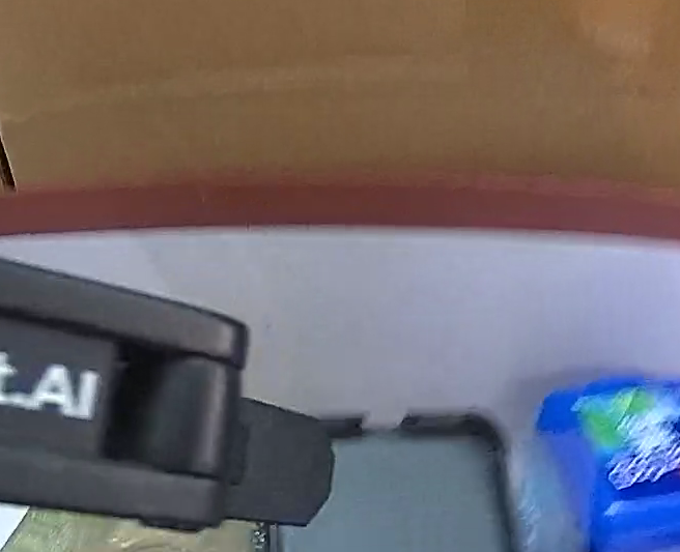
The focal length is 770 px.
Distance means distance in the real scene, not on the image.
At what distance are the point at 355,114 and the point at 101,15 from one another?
0.228ft

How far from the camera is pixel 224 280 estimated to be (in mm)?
186

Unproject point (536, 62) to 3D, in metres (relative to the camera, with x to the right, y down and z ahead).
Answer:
(0.050, -0.054, 0.185)

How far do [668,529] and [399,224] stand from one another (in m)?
0.105

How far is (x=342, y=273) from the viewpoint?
7.41 inches

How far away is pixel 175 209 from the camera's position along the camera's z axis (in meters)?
0.180

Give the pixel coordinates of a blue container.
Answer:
(647, 506)

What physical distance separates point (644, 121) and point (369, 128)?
0.235 feet

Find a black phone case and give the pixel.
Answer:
(408, 532)

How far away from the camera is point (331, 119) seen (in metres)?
0.196

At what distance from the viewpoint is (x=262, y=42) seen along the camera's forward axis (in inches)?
7.46

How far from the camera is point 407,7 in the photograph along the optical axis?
184 mm

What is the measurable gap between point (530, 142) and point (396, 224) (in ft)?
0.144

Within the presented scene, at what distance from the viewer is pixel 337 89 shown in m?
0.194

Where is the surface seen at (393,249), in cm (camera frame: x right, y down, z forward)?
(1.3, -0.7, 18.6)

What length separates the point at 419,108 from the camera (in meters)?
0.194
